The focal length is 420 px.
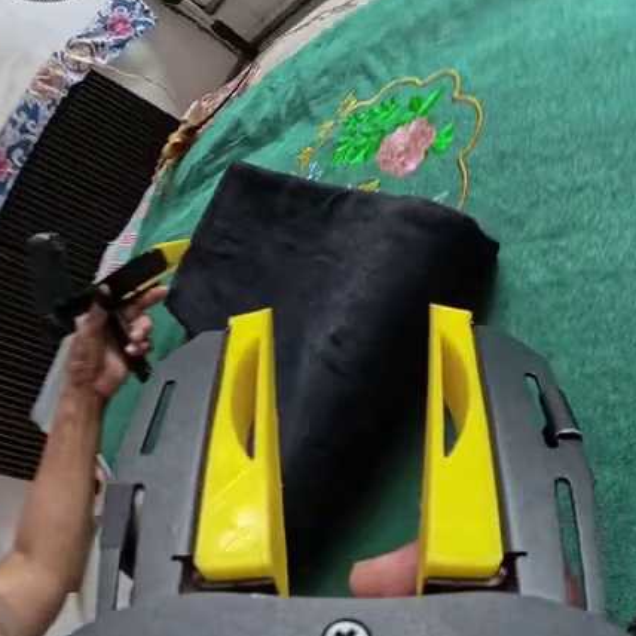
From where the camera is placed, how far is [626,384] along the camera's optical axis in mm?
162

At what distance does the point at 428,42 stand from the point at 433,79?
0.08 metres

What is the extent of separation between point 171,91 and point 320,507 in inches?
70.05

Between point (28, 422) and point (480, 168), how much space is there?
152.1 cm

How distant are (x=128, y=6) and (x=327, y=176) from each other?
161.3 cm

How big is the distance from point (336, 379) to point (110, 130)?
153.4 centimetres

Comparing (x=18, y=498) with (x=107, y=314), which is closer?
(x=107, y=314)

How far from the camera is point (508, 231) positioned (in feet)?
0.81

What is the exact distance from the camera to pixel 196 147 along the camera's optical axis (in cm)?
99.4

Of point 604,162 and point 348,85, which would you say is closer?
point 604,162

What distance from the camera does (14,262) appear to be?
118.4 centimetres

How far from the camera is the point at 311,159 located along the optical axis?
20.21 inches

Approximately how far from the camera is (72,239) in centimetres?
129.6

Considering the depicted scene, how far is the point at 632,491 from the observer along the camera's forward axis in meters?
0.14

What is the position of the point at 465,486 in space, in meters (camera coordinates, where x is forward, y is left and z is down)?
(0.068, -0.026, 0.030)

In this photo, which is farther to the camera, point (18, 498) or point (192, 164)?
point (18, 498)

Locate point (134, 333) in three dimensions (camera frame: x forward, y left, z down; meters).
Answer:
(0.475, 0.218, 0.018)

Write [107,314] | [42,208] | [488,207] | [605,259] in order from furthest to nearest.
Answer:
[42,208], [107,314], [488,207], [605,259]

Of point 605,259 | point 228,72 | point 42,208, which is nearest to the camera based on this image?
point 605,259

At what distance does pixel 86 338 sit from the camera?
0.45 metres

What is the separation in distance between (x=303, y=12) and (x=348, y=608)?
6.186ft

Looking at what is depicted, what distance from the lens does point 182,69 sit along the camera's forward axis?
157.5 cm

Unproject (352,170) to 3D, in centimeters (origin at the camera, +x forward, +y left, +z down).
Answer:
(42.5, -3.5, -15.5)
